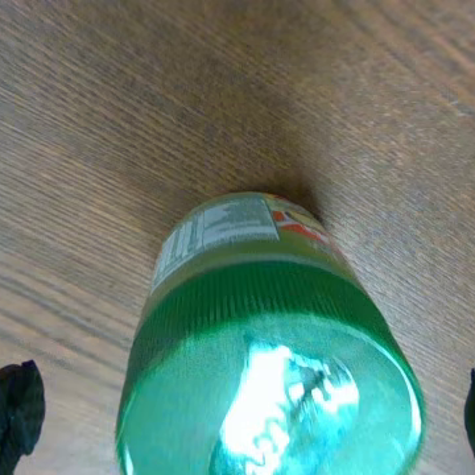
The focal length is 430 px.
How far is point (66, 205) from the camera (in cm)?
15.3
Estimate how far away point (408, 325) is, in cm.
18.2
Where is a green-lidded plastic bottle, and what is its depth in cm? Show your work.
Pixel: (271, 388)
Edge pixels: (137, 333), (389, 333)
Size in pixels = 389 - 137 = 252 px
True size ~ 5.6 cm
Distance = focal length * true size / size in pixels = 430 * 5.6 / 252 = 9.6 cm
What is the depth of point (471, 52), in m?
0.144
